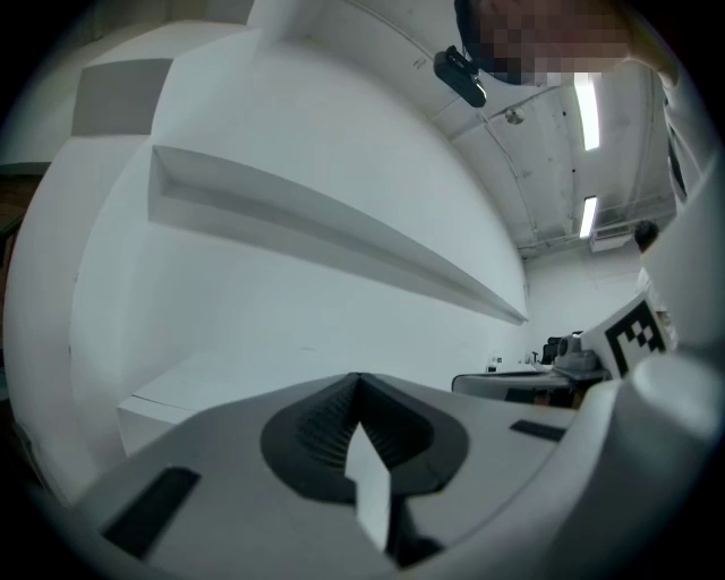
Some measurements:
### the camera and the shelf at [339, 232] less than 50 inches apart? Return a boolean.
true

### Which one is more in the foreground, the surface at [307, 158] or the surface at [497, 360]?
surface at [307, 158]

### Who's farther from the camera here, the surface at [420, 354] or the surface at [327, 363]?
surface at [420, 354]

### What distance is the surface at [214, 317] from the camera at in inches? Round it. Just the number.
15

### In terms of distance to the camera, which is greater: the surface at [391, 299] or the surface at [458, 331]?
surface at [458, 331]

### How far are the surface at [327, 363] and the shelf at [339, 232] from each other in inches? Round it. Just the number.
19

